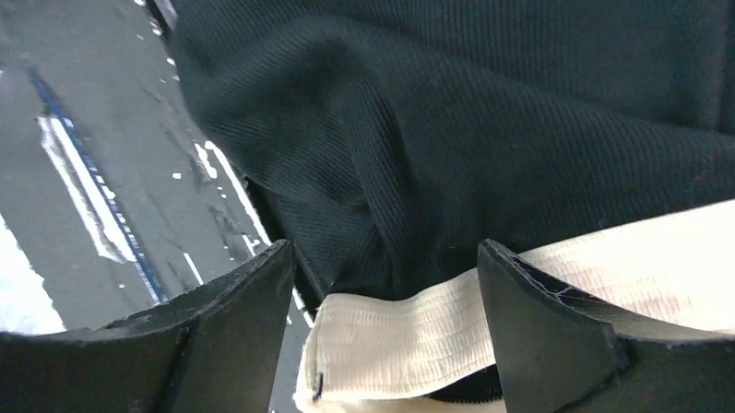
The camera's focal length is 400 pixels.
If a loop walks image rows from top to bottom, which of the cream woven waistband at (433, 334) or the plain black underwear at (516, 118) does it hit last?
The cream woven waistband.
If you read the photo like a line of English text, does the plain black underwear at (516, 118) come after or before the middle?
After.
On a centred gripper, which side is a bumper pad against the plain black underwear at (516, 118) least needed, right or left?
Left.
